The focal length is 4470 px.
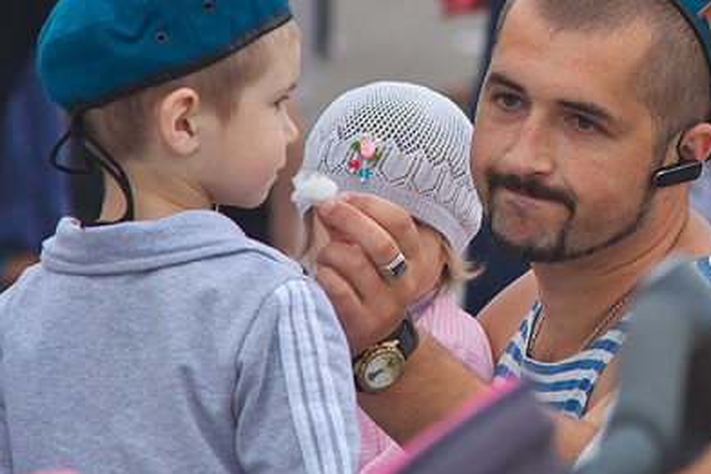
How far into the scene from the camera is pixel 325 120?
20.0 feet

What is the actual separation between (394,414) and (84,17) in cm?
62

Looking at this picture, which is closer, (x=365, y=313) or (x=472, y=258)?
(x=365, y=313)

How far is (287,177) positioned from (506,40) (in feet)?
18.2

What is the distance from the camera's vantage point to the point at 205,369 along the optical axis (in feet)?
14.7

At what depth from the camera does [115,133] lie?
4798mm

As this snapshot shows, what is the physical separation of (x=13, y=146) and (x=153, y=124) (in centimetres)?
847

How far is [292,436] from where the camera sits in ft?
14.4

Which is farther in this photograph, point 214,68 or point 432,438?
point 214,68

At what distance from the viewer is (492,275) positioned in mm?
7892

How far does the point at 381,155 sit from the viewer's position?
5.95 metres

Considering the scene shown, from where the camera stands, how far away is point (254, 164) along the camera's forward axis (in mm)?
4795

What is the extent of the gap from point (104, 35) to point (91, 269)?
0.82ft

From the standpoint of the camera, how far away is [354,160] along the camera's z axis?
596cm

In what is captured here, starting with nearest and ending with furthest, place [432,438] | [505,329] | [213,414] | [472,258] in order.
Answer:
[432,438]
[213,414]
[505,329]
[472,258]

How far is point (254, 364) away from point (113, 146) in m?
0.47

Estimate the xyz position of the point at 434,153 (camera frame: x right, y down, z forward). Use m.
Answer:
(0.11, -0.11, 5.98)

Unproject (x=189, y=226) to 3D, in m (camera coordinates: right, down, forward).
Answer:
(-0.17, -0.01, 4.64)

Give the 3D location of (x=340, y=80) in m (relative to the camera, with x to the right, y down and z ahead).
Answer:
(-0.07, -0.68, 19.61)

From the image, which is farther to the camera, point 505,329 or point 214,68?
point 505,329

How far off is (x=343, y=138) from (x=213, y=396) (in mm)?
1547

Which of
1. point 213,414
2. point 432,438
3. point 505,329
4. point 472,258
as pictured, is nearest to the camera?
point 432,438

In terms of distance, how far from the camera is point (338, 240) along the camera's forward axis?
15.7 feet
